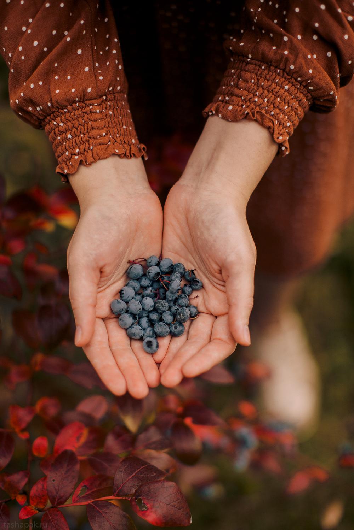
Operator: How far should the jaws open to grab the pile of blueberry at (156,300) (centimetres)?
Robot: Approx. 6.5 cm
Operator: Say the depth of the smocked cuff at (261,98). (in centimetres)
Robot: Approx. 42.1 cm
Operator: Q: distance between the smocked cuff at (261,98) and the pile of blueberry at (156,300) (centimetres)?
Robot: Approx. 17.2 cm
